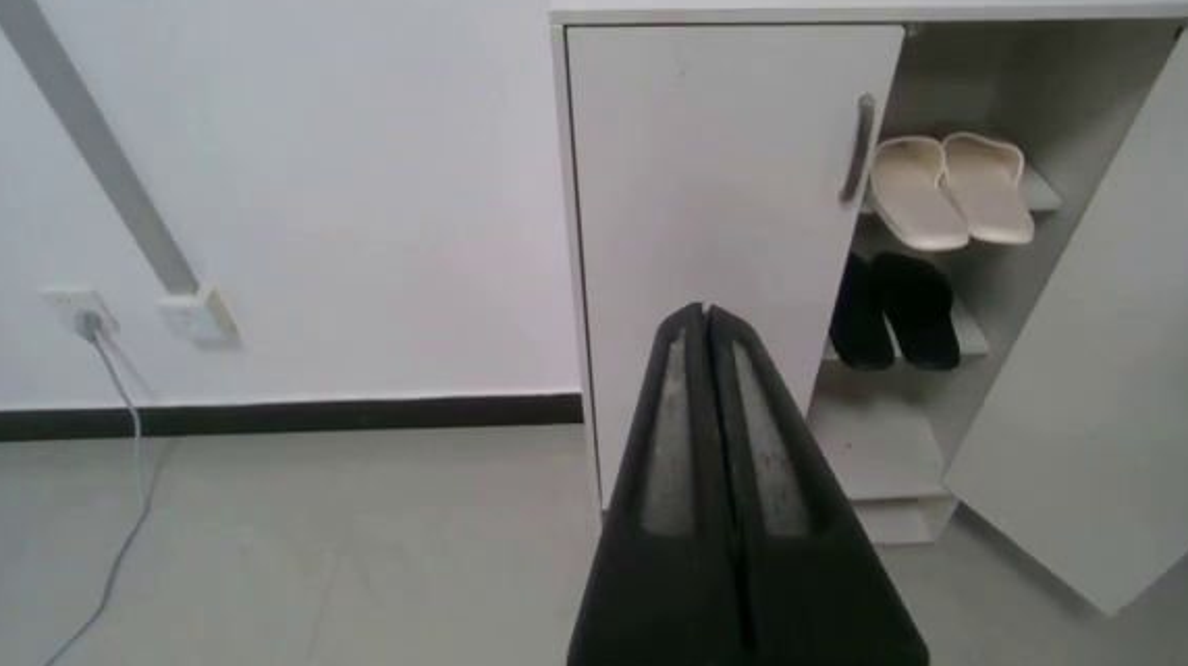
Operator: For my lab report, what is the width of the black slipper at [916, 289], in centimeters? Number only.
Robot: 9.1
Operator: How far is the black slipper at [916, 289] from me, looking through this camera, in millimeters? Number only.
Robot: 924
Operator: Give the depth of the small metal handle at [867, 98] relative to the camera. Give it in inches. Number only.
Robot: 21.3
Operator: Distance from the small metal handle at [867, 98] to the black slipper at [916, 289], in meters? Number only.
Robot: 0.442
